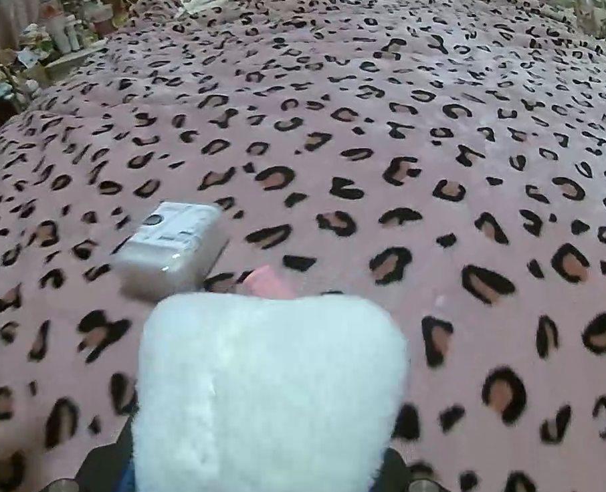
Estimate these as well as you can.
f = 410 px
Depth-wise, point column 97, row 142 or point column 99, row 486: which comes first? point column 99, row 486
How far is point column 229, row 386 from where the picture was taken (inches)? 3.3
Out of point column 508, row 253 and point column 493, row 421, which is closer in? point column 493, row 421
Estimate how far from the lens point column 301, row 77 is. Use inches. 21.4
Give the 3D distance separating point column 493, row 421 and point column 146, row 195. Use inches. 14.0
